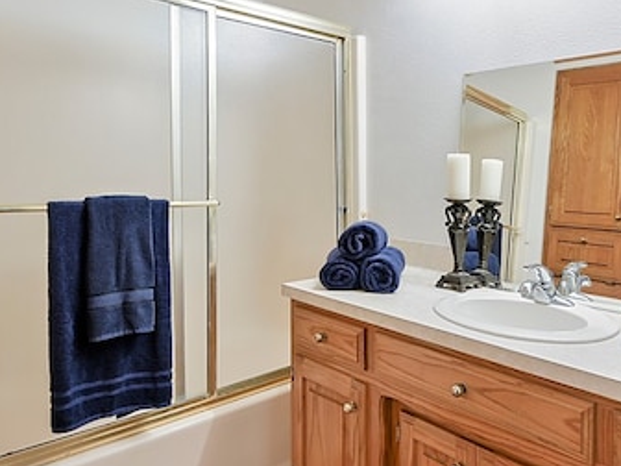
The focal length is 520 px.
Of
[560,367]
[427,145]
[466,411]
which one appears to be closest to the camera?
[560,367]

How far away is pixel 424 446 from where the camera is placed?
4.75 feet

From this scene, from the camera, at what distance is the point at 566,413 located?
110 centimetres

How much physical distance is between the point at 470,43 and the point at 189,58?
43.7 inches

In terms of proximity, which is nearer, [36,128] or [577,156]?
[577,156]

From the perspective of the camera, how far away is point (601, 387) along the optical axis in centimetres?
101

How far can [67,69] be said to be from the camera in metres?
2.23

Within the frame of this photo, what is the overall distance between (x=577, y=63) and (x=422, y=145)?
26.6 inches

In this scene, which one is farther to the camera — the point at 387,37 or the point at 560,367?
the point at 387,37

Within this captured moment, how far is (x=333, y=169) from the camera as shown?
2.36 metres

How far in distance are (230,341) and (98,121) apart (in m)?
1.07

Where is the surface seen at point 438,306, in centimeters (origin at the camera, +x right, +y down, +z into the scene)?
(38, 21, 154)

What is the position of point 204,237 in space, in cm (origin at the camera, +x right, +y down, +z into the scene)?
(-43, 1, 228)

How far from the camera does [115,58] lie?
2273mm

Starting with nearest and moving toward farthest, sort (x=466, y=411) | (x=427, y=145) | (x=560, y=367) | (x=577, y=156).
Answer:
(x=560, y=367), (x=466, y=411), (x=577, y=156), (x=427, y=145)

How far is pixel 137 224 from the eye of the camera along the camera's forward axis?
175 centimetres

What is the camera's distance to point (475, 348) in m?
1.25

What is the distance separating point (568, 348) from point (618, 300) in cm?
47

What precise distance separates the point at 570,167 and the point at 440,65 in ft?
2.17

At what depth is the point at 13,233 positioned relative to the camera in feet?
7.19

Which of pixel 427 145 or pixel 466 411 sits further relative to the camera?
pixel 427 145

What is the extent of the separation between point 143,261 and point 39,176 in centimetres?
76

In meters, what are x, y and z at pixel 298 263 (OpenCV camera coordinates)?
(-0.04, 0.13, 2.44)
